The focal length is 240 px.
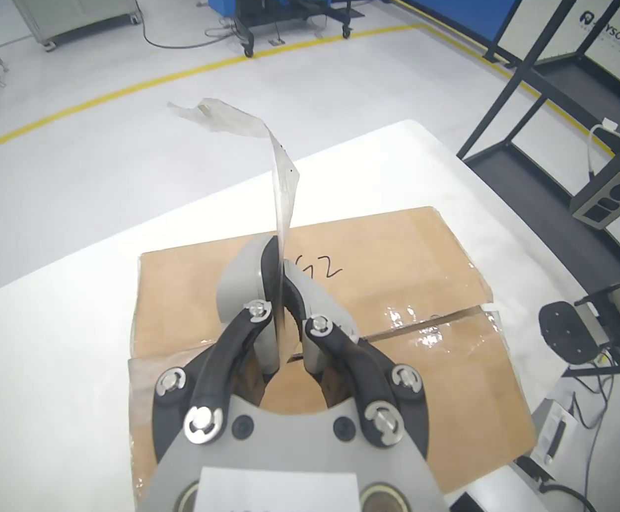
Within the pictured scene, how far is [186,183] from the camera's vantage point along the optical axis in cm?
121.9

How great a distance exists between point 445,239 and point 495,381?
137mm

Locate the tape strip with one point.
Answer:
(281, 202)

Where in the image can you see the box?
(388, 272)

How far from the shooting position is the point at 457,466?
16.6cm

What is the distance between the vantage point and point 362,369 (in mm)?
70

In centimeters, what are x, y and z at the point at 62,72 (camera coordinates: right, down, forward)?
(-201.4, -151.5, 162.5)

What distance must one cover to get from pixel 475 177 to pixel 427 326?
502mm

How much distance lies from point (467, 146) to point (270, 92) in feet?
4.740

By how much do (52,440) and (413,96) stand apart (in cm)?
236.5

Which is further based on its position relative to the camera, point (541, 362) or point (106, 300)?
point (541, 362)

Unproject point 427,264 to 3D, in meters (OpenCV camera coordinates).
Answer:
(0.114, 0.008, 0.237)

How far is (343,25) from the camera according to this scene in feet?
6.878

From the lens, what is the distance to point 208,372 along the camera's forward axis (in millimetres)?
65

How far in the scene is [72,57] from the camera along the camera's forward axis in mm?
1733

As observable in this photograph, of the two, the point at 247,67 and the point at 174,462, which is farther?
the point at 247,67

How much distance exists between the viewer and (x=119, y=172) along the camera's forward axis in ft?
3.983

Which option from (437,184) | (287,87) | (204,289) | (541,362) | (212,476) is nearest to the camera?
(212,476)

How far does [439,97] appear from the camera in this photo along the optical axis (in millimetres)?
1806
